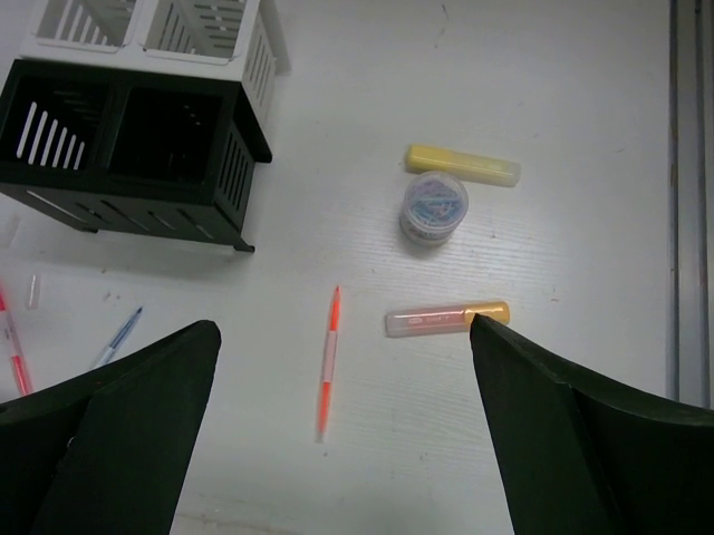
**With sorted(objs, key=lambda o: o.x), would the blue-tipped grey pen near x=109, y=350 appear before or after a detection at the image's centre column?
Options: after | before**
before

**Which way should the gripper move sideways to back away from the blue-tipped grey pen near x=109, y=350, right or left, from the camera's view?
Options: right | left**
right

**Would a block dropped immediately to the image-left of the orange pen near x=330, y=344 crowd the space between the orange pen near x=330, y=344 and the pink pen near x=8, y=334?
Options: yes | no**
yes

